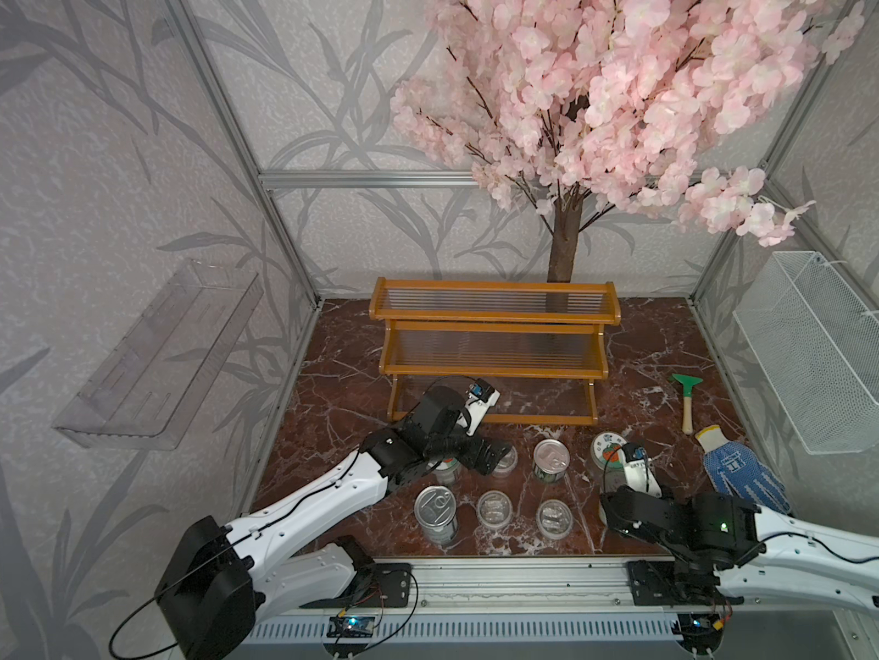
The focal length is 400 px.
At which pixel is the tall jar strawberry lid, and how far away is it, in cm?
(451, 472), 82.4 cm
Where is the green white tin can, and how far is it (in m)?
(436, 507), 0.735 m
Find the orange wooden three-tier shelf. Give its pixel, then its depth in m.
(539, 345), 1.130 m
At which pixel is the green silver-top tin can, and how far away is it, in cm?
(551, 456), 85.4 cm
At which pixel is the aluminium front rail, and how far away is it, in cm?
(596, 586), 76.7 cm
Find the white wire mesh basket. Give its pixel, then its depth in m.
(845, 376), 0.623 m
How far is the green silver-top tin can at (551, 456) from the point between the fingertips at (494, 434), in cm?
15.1
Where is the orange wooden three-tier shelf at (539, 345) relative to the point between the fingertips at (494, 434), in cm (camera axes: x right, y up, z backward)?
13.3, 16.3, -34.0
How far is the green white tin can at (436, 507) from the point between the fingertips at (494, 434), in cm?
16.8
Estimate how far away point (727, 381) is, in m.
1.083
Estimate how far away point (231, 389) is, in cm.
90.2
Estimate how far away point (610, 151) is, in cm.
53.4
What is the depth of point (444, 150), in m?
0.751
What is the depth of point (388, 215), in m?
1.057
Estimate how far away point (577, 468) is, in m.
0.899
